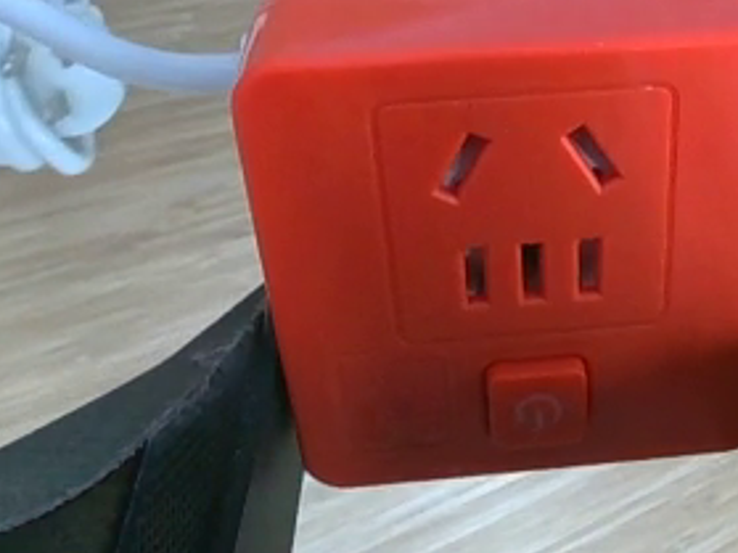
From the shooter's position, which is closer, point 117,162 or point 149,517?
point 149,517

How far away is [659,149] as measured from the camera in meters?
0.101

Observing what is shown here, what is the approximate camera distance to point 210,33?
1.155 ft

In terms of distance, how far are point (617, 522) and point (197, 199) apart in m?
0.200

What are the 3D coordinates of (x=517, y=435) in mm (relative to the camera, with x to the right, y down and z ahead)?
(17, 18, 122)

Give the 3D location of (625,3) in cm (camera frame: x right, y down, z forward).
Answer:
(2.6, -2.8, 10.3)

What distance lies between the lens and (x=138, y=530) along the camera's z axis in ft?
0.292

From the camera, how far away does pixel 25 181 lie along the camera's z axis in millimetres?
333

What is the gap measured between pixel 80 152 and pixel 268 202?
0.218 m

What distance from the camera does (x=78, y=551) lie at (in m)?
0.078

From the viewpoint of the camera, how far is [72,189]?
0.337 metres

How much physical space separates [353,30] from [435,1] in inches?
0.41

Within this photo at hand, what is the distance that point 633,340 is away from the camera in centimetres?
11.4

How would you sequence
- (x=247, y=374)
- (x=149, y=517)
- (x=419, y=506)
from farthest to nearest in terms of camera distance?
(x=419, y=506) → (x=247, y=374) → (x=149, y=517)

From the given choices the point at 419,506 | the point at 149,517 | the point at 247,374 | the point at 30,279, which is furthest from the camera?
the point at 419,506

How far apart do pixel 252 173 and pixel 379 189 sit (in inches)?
0.49

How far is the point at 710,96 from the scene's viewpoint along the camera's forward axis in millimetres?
97

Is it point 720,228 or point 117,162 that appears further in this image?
point 117,162

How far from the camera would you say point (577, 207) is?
105 mm

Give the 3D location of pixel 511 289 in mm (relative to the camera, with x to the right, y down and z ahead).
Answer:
(15, 1, 111)

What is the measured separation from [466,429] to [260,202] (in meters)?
0.037

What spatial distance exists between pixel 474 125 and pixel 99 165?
257 millimetres
